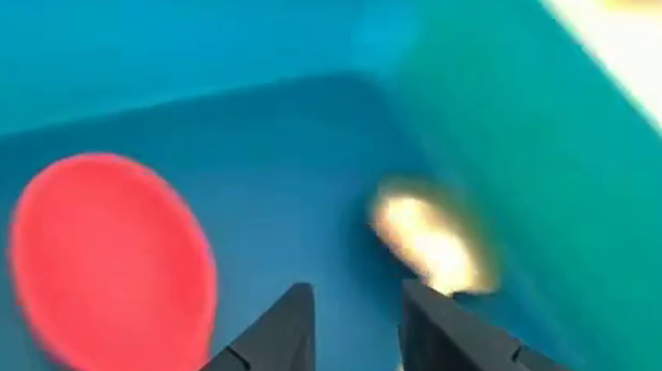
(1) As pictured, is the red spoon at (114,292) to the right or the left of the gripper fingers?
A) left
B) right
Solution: A)
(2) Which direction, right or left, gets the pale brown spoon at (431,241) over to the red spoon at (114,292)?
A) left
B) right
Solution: A)
